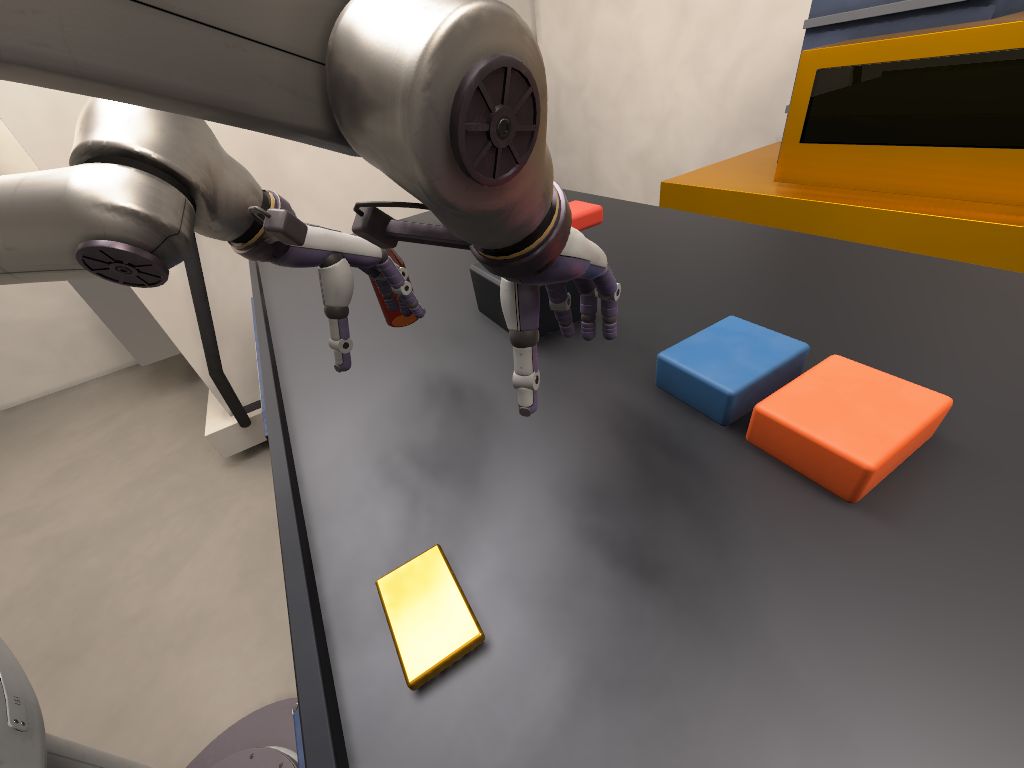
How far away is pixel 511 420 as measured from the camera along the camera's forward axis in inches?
19.22

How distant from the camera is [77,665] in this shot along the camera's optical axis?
3.923ft

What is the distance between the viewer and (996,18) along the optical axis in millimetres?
1095

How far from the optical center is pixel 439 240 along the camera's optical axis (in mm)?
256

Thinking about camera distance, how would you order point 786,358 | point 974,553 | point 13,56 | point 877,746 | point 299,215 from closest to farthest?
point 13,56, point 877,746, point 974,553, point 786,358, point 299,215

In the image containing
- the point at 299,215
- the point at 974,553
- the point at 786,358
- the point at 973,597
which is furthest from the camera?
the point at 299,215

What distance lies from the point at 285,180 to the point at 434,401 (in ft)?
4.583

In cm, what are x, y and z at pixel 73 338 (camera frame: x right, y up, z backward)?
(-278.1, 28.9, -256.4)

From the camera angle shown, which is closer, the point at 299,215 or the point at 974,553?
the point at 974,553

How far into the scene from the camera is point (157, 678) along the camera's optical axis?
1.132 meters

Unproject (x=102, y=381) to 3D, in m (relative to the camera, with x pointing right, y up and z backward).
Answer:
(-2.698, 0.016, -2.663)

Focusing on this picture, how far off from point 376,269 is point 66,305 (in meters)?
3.245

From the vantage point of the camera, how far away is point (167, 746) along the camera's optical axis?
1001 mm

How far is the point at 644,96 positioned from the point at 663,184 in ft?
4.091

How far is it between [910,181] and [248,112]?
170.2cm

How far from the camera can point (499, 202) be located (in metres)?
0.186

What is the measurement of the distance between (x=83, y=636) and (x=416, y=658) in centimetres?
171.2

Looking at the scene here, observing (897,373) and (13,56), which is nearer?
(13,56)

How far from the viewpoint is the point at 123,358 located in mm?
2739

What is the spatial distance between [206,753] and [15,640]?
0.942 m

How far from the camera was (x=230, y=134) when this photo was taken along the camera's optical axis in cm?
133.7

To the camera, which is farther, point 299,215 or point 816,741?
point 299,215

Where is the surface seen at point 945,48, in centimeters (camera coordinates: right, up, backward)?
(110.2, 85.3, -102.7)
